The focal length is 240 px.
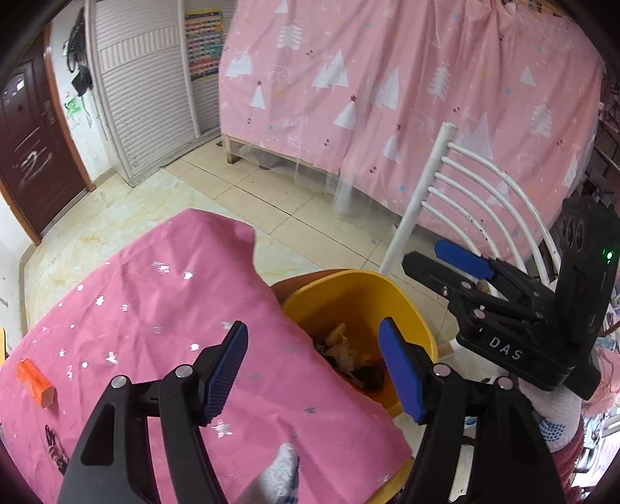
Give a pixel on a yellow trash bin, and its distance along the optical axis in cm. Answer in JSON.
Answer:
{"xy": [371, 289], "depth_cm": 39.3}

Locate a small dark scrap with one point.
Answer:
(54, 451)

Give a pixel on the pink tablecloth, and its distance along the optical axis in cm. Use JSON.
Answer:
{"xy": [155, 309], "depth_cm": 19.6}

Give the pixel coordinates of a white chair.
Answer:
(465, 186)

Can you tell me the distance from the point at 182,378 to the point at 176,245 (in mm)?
216

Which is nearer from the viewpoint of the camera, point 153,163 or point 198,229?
point 198,229

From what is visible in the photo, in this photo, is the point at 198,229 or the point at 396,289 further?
the point at 396,289

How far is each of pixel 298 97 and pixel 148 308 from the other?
1234 millimetres

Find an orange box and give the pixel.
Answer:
(34,382)

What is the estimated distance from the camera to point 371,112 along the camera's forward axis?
893mm

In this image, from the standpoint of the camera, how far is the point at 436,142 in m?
0.359

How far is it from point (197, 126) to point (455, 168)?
2.132 m

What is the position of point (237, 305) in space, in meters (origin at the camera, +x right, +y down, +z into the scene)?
(-0.068, 0.038, 0.209)

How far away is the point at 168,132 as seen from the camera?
4.903ft

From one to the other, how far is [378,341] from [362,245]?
0.840 meters

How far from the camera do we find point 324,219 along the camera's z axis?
4.402 feet

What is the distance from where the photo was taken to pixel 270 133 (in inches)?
48.57

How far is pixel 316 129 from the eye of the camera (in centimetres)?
108.1

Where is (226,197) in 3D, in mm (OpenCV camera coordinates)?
(-550, -430, 1419)

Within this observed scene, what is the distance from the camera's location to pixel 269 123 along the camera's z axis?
47.10 inches

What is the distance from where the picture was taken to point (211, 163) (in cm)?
165.0

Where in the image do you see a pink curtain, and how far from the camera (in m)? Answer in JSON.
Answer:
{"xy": [387, 77], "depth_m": 0.758}

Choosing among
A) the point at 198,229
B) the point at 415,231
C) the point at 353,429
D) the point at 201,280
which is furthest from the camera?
the point at 415,231
